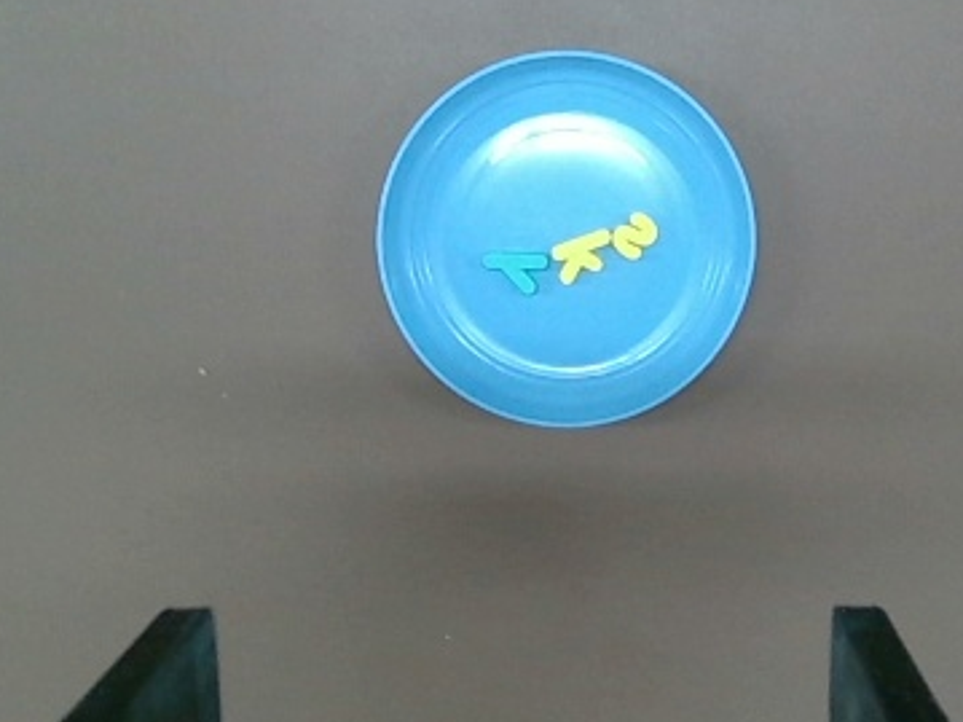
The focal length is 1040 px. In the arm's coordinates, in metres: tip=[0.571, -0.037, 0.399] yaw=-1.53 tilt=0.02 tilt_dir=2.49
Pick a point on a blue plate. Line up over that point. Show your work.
Blue plate: at (564, 226)
Spot straight below the gripper: (585, 275)
Error right in the image ≈ -0.010 m
Error up in the image ≈ 0.026 m
Image right, in the arm's axes = (cos(yaw), sin(yaw)) = (cos(-1.53), sin(-1.53)) = (0.041, -0.999)
Image up, in the arm's axes = (-sin(yaw), cos(yaw)) = (0.999, 0.041)
Move = error right · image right + error up · image up = -0.010 · (0.041, -0.999) + 0.026 · (0.999, 0.041) = (0.026, 0.011) m
New position = tip + move = (0.571, -0.037) + (0.026, 0.011) = (0.597, -0.026) m
Length of the move = √(0.026² + 0.011²) = 0.028 m
Lined up before moving (within 0.02 m)? 0.028 ≥ 0.02, so no
